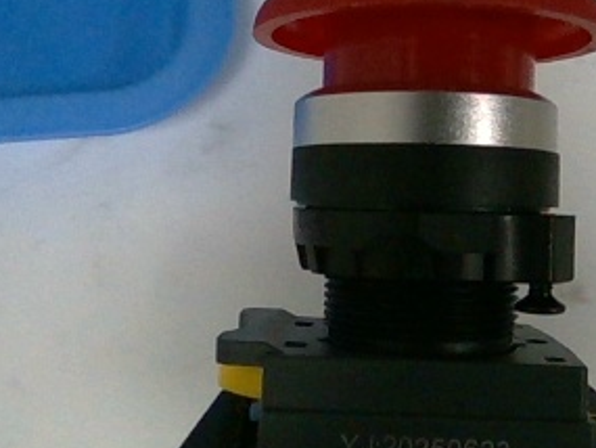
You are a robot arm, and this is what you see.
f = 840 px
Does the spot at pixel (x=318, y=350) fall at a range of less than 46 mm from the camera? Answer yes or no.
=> No.
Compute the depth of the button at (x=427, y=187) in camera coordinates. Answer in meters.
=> About 0.079 m.
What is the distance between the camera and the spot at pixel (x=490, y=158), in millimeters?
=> Looks like 79 mm.
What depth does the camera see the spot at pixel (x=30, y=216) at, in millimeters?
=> 263 mm, roughly.
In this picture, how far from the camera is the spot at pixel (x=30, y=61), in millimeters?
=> It's roughly 278 mm from the lens.
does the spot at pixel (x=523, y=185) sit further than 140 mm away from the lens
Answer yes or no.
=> No.
